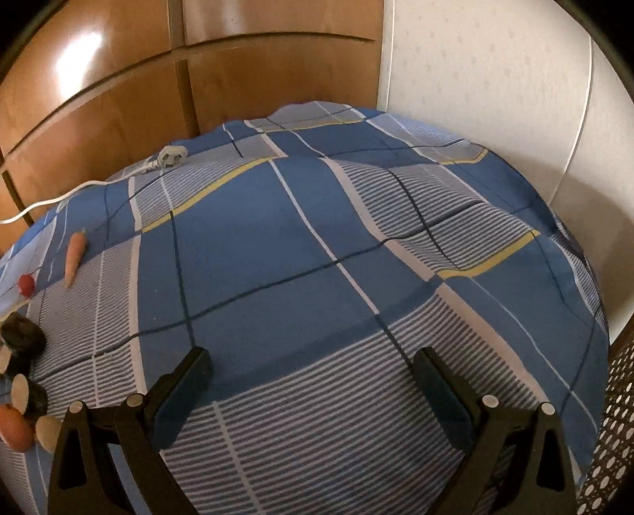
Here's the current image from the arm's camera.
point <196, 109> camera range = 30 centimeters
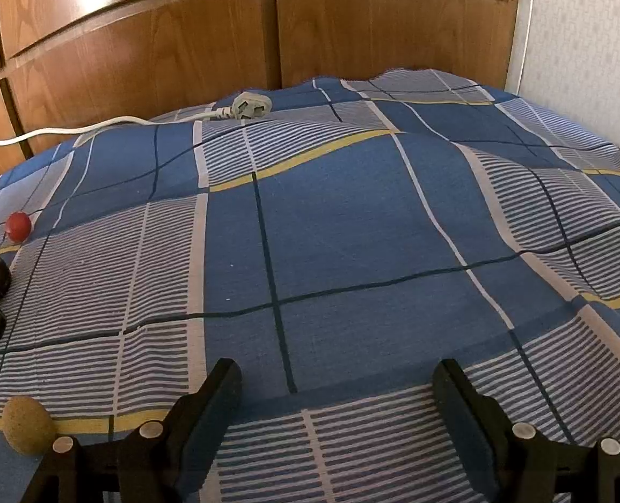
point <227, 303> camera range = 15 centimeters
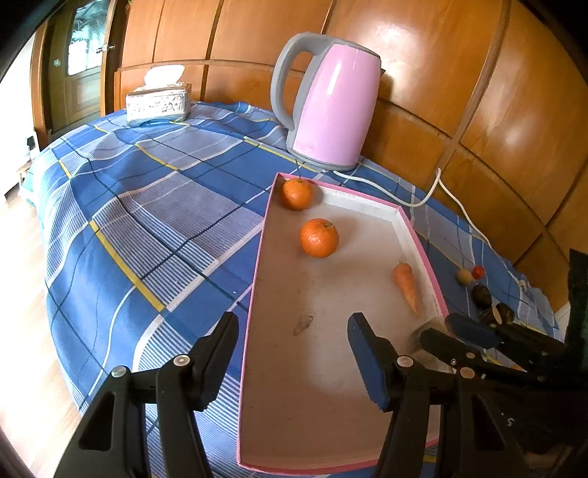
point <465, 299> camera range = 27 centimeters
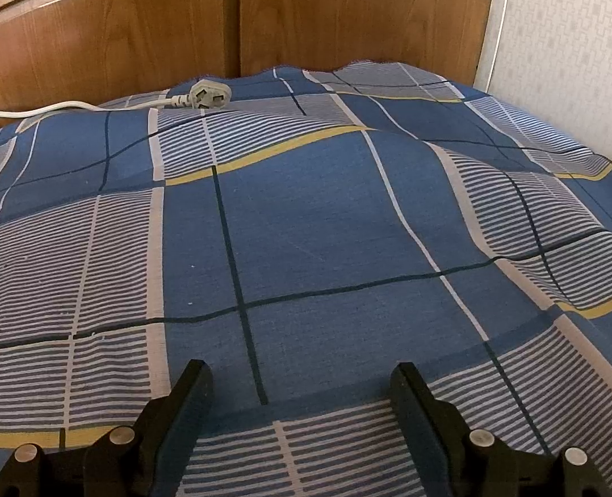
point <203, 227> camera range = 18 centimeters
